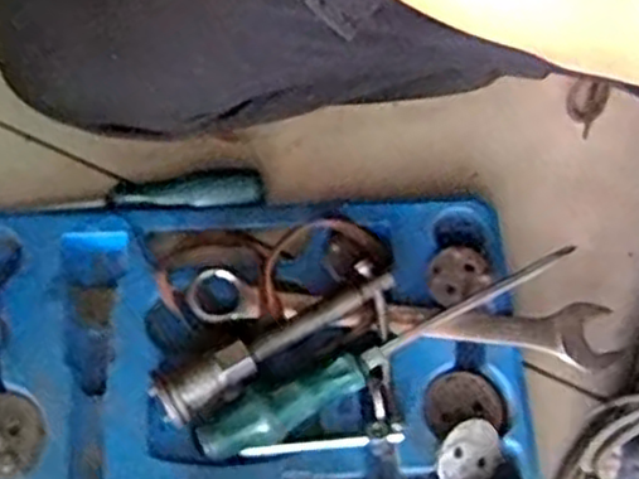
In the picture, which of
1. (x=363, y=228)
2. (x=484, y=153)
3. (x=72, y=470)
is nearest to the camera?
(x=72, y=470)

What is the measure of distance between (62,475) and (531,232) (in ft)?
1.079

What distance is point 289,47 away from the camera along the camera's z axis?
1.566 ft

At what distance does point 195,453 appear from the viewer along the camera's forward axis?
19.54 inches

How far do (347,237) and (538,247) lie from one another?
134mm

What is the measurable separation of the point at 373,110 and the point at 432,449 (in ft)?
0.784

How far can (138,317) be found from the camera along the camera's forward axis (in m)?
0.527

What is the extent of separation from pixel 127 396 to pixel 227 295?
81 mm

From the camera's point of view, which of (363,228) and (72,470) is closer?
(72,470)

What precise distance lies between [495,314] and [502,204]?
98mm

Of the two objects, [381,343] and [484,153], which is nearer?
[381,343]

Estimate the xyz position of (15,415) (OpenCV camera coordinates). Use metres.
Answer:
(-0.172, 0.100, 0.506)

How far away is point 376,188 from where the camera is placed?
0.594 meters

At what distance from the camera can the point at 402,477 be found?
0.498 meters

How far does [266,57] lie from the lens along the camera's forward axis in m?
0.484

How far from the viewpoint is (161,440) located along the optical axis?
0.502 m

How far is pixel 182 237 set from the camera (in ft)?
1.826

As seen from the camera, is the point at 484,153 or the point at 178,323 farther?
the point at 484,153

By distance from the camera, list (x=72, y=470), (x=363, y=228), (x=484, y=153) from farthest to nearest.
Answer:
(x=484, y=153), (x=363, y=228), (x=72, y=470)

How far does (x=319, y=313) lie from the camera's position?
51.2cm

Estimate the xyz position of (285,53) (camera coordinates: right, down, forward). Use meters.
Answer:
(-0.019, -0.102, 0.482)

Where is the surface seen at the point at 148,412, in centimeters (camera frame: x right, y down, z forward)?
(-9.8, 9.9, 50.8)

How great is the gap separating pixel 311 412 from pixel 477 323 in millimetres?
114
